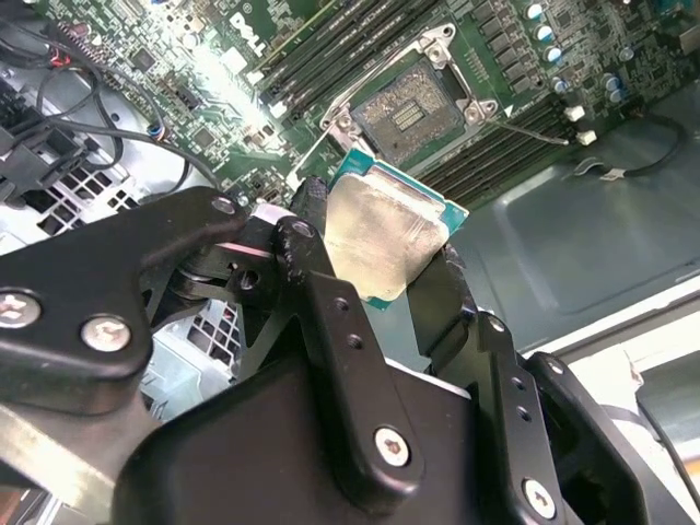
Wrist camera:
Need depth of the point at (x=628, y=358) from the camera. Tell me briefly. Approximately 43.6 cm.
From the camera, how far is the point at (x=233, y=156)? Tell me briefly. 30.9 cm from the camera.
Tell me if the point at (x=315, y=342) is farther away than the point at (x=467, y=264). Nope
